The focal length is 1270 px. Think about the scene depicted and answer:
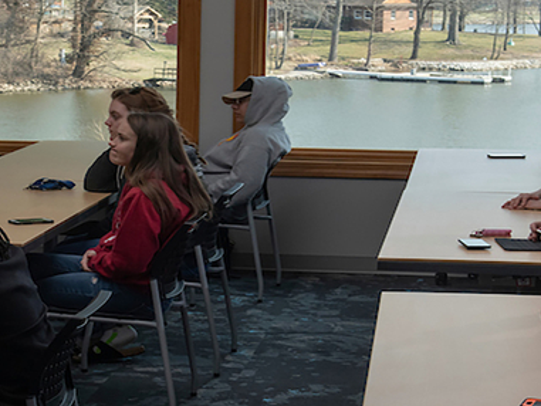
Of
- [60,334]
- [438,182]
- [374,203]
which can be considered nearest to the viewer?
[60,334]

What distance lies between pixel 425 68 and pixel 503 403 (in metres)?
5.47

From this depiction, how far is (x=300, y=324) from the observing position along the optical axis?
6.25m

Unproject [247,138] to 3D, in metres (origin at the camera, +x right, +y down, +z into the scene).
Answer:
(-0.12, -0.33, 6.60)

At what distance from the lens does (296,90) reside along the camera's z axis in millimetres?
7802

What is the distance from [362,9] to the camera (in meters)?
7.79

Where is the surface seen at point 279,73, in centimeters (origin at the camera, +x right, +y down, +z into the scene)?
(4, -78, 778)

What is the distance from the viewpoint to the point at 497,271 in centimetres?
403

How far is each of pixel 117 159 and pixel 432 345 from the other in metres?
2.21

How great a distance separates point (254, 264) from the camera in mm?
7455

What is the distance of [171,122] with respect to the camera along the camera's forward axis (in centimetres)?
477

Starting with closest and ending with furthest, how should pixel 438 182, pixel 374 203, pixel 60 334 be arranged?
pixel 60 334 → pixel 438 182 → pixel 374 203

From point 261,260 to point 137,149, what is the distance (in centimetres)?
313

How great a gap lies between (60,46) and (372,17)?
6.31ft

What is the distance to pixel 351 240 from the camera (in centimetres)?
772

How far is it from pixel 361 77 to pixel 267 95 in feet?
3.75

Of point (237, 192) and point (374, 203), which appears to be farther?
point (374, 203)

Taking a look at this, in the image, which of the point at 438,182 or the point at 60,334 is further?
the point at 438,182

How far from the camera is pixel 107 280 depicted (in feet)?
15.2

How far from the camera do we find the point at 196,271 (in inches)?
243

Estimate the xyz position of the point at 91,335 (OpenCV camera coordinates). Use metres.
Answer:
(-0.77, 0.57, 5.38)

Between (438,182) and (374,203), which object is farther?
(374,203)

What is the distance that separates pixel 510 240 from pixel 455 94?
11.8 ft
